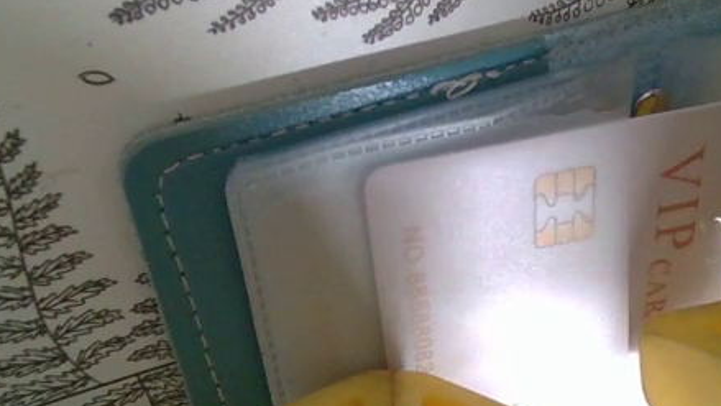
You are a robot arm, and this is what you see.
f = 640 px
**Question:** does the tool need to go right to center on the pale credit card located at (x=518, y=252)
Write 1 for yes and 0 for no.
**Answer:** 1

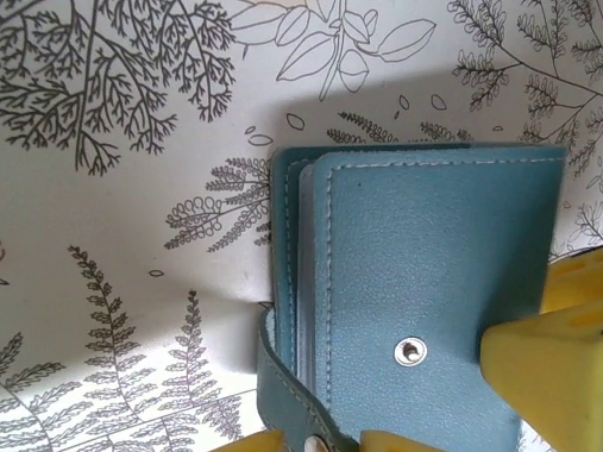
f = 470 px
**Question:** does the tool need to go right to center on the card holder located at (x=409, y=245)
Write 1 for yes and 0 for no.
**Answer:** 1

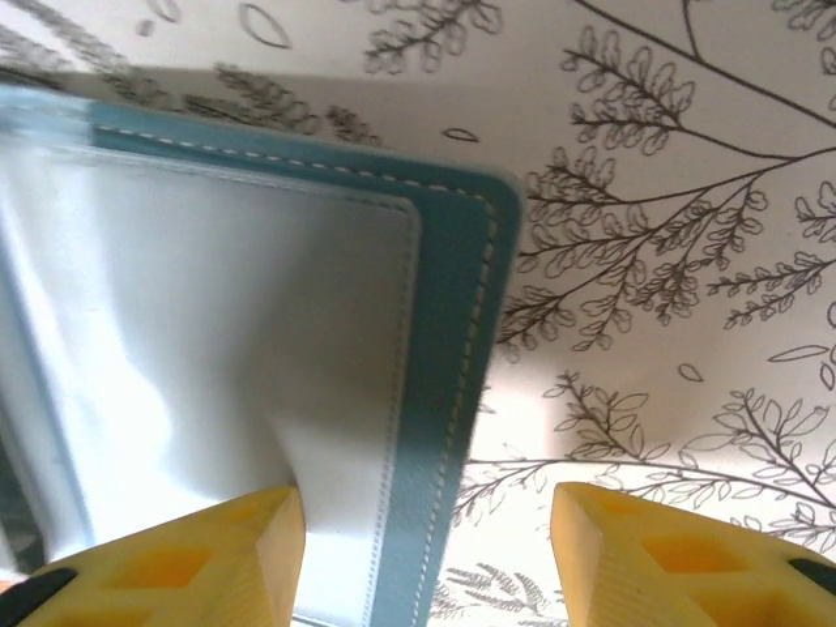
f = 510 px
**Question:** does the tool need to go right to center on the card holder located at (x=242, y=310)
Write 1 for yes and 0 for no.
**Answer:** 0

